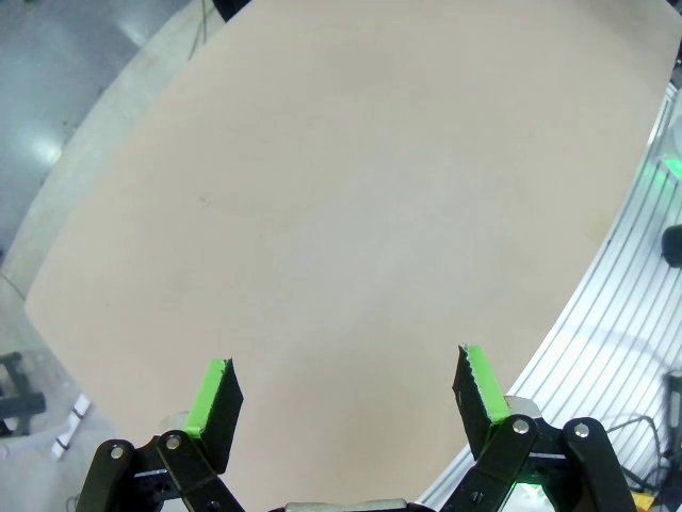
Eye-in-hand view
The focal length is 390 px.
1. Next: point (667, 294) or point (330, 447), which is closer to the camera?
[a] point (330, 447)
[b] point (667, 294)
a
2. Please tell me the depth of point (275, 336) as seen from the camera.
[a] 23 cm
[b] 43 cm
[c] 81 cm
b
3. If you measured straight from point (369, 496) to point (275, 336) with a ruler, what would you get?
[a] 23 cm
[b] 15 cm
a
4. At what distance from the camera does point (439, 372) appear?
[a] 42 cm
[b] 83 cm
a
